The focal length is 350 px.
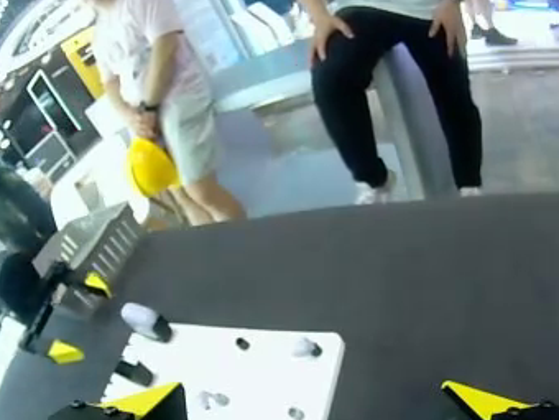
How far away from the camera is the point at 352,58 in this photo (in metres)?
0.827

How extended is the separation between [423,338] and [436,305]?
3.3 centimetres

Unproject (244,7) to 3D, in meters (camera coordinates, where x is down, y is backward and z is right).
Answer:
(-1.997, -2.998, -0.408)

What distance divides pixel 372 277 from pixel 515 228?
15.3cm

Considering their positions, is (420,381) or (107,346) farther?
(107,346)

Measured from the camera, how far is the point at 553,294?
0.212 meters

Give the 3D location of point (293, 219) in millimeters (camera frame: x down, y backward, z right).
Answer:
(13, -462, 18)

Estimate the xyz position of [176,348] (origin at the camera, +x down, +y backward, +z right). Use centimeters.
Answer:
(15.5, -37.1, -12.4)

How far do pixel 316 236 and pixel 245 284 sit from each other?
0.333 ft

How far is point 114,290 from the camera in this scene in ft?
1.826

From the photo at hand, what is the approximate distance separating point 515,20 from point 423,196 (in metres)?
2.579

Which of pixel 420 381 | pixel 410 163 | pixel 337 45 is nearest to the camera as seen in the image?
pixel 420 381

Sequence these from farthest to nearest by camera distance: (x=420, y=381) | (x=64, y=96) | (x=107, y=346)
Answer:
1. (x=64, y=96)
2. (x=107, y=346)
3. (x=420, y=381)

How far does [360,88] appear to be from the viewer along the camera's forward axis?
875 mm

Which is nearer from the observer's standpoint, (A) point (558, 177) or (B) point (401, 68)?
(B) point (401, 68)

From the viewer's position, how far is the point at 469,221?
0.316 meters

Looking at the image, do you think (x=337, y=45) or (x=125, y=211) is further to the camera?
(x=337, y=45)

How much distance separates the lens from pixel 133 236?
0.630 m

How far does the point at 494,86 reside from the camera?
1.948 metres

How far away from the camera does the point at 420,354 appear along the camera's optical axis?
0.787ft

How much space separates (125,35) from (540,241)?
1.323m

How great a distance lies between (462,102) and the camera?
3.288 feet

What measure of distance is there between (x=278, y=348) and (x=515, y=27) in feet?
10.707
